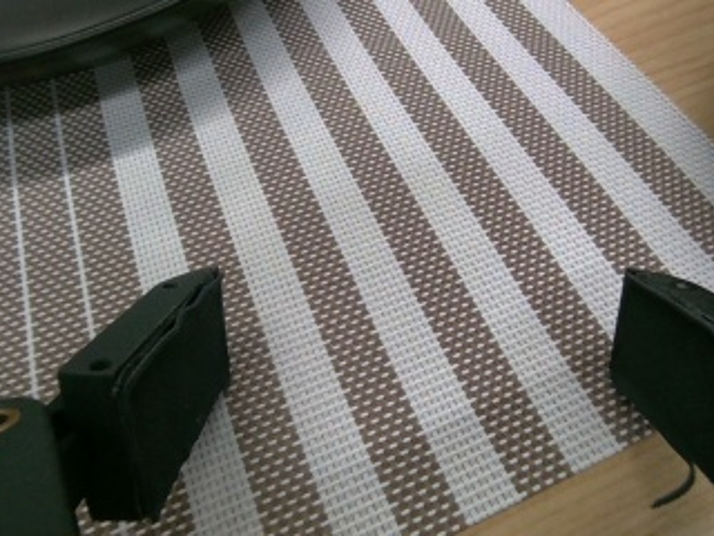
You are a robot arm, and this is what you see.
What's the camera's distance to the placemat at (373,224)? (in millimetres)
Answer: 119 mm.
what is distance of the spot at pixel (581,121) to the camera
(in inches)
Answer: 5.2 in.
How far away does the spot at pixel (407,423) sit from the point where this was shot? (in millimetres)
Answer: 96 mm.
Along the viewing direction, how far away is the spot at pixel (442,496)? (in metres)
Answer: 0.089 m.
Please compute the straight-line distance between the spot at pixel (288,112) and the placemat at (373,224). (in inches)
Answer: 1.8 in.
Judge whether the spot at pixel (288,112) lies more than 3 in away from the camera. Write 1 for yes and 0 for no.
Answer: 1
